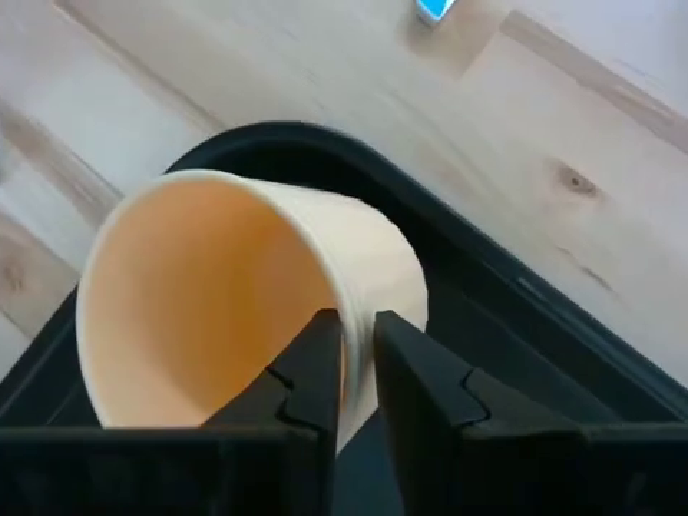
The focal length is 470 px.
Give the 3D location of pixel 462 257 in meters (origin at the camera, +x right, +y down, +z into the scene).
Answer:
(0.048, 0.000, 0.193)

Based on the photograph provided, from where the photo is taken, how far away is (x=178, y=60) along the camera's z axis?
0.730 ft

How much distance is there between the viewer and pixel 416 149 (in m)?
0.209

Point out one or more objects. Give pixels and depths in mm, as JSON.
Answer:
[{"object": "cream mug", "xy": [224, 273], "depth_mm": 155}]

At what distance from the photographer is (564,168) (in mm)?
202

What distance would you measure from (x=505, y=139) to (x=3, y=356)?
0.260m

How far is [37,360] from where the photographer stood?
0.668 feet

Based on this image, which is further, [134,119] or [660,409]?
[134,119]

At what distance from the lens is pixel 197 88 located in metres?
0.221

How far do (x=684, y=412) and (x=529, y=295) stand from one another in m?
0.071

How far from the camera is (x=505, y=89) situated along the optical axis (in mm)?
207

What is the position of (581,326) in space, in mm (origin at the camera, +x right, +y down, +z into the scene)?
(92, 26, 185)

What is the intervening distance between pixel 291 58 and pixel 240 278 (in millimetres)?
116

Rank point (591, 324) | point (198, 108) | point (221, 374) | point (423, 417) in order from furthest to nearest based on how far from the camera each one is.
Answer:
point (198, 108)
point (591, 324)
point (221, 374)
point (423, 417)

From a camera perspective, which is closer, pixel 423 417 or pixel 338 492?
pixel 423 417

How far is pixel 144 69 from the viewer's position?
22.4 cm

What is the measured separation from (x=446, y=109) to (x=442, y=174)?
1.14 inches

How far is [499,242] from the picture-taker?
203 mm
